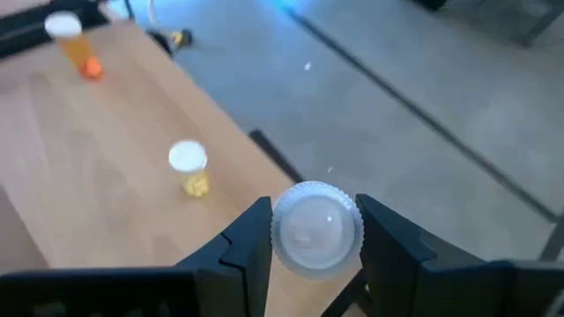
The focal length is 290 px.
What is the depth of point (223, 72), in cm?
167.9
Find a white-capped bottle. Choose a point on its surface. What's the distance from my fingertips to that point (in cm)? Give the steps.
Where the fingertips would meet: at (315, 207), depth ~ 10.9 cm
White-capped bottle: at (315, 231), depth ~ 9.4 cm
Forward = object depth - fingertip depth = 9.4 - 10.9 = -1.5 cm
Right of the fingertips ~ -0.2 cm
Down from the fingertips ~ 0.5 cm
Total distance = sqrt(forward**2 + right**2 + down**2) = sqrt((-1.5)**2 + (-0.2)**2 + 0.5**2) = 1.6 cm
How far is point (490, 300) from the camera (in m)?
0.041
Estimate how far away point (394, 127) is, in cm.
165.4
